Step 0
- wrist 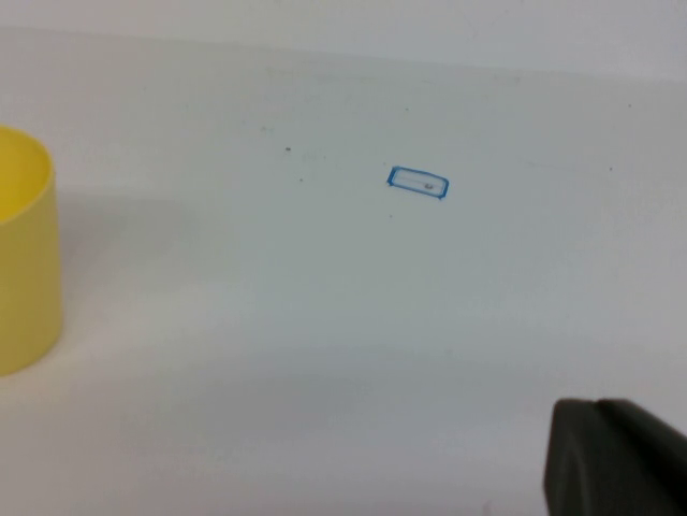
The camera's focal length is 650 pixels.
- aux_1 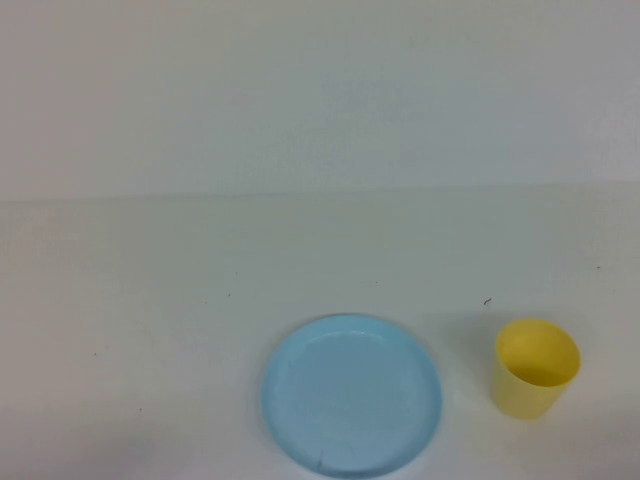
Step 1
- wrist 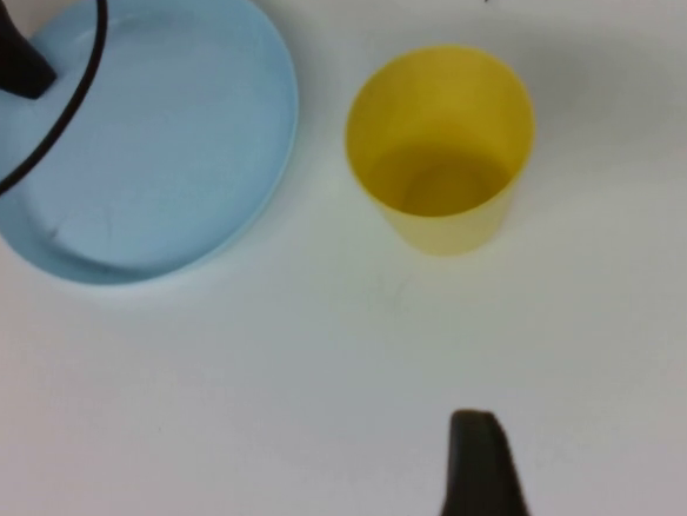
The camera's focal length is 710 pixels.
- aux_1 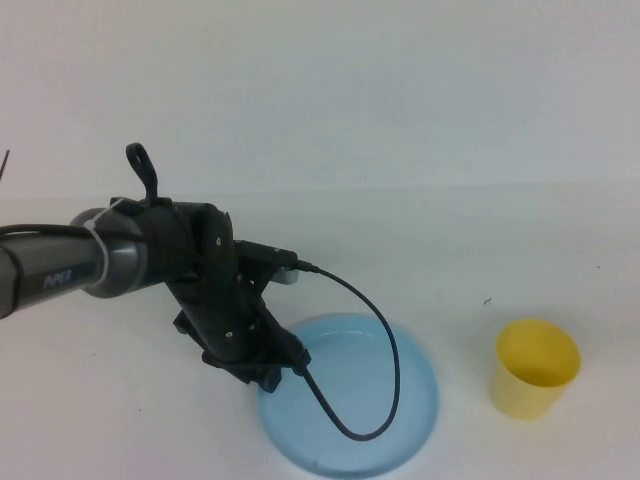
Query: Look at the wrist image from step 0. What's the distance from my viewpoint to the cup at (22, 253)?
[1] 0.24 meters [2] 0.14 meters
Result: [1]
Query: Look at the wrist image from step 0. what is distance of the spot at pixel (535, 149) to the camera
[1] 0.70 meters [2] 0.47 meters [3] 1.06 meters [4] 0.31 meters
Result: [2]
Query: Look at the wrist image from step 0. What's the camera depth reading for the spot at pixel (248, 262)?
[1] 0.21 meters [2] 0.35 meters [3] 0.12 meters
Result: [2]
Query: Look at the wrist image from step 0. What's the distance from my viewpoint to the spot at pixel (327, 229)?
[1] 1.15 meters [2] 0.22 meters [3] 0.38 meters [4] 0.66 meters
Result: [3]
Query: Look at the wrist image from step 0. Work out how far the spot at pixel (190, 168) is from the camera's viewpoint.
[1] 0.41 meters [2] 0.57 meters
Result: [1]
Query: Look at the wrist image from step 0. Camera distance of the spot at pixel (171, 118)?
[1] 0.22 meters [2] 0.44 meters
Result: [2]
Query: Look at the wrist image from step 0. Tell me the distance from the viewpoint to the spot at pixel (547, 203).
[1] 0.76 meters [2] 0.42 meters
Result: [2]
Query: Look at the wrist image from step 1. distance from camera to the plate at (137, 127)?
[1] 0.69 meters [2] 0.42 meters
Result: [2]
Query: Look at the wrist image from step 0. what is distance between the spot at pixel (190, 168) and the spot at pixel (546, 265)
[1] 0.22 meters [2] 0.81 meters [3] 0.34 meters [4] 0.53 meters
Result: [1]
